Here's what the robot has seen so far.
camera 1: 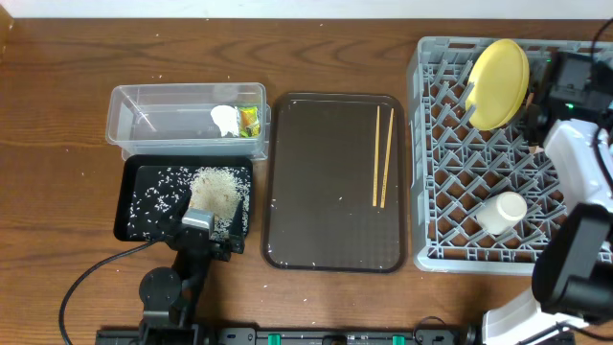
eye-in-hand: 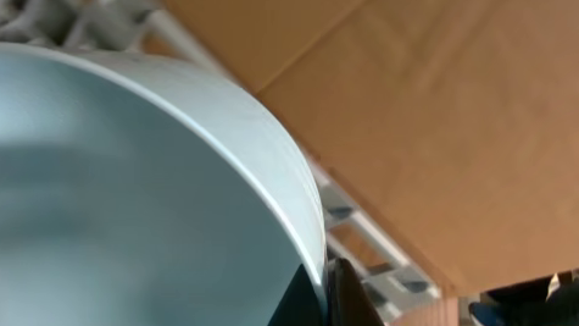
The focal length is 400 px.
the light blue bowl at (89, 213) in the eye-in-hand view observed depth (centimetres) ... 15.6
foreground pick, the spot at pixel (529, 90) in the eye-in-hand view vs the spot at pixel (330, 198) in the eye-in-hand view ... spot at pixel (330, 198) in the eye-in-hand view
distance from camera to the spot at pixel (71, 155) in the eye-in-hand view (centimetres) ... 14.5
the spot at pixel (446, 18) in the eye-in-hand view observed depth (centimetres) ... 31.8
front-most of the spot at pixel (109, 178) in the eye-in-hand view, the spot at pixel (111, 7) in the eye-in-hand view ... spot at pixel (109, 178) in the eye-in-hand view
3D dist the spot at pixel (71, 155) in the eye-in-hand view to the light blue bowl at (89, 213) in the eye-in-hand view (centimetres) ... 2.4
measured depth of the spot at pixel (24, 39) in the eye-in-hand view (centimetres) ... 27.5
